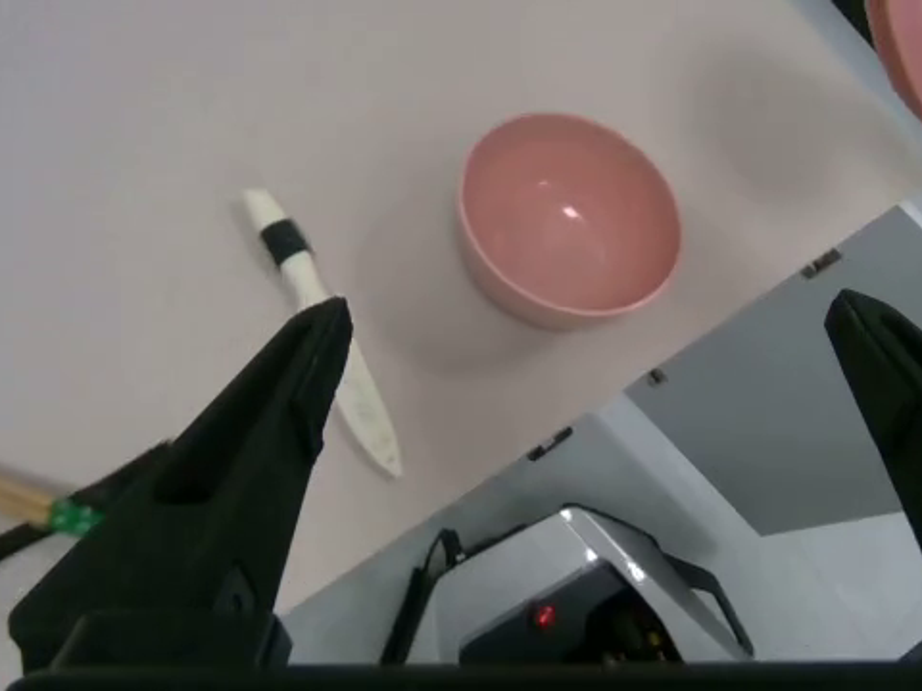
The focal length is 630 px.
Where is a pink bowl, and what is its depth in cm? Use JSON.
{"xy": [565, 202], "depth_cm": 45.0}
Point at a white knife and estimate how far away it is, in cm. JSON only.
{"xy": [362, 405], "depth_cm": 35.7}
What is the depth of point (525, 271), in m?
0.435
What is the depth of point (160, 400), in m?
0.333
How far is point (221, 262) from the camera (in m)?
0.375
